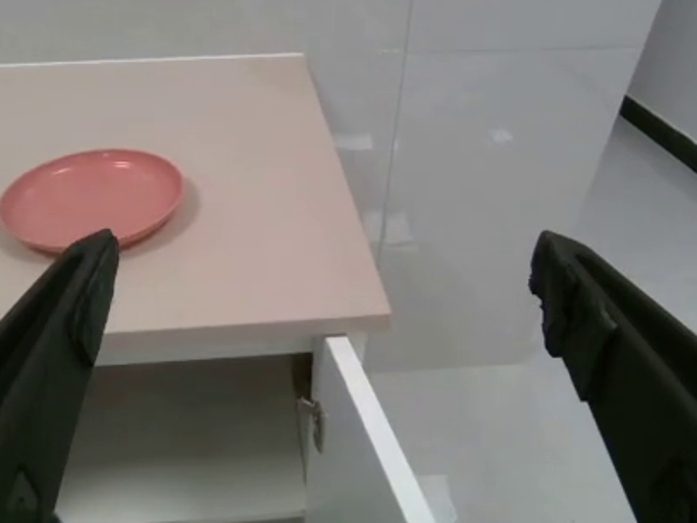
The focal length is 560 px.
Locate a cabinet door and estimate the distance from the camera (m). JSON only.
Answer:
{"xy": [370, 460], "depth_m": 0.374}

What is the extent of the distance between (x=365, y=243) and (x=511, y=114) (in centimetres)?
65.3

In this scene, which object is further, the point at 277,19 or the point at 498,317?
the point at 498,317

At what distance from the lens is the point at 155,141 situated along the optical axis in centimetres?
61.6

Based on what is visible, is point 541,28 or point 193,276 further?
point 541,28

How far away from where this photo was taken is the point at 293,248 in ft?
1.573

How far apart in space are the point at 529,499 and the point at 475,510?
0.108 metres

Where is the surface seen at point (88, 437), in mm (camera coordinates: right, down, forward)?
(-348, 236, 712)

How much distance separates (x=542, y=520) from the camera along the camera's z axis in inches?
42.78

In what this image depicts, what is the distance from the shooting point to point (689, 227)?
1803mm

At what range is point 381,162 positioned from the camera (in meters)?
1.046

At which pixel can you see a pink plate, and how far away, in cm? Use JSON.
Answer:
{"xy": [92, 196], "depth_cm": 52.3}

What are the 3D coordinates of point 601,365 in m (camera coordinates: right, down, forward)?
(0.045, 0.019, 0.105)

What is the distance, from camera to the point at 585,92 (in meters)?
1.024

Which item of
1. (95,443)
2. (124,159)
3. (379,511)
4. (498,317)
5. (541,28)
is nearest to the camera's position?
(379,511)

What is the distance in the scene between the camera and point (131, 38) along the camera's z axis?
813 mm

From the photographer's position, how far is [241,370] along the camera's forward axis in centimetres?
81.2

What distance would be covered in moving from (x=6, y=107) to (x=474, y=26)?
0.699 m

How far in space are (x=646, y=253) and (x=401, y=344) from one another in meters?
0.824
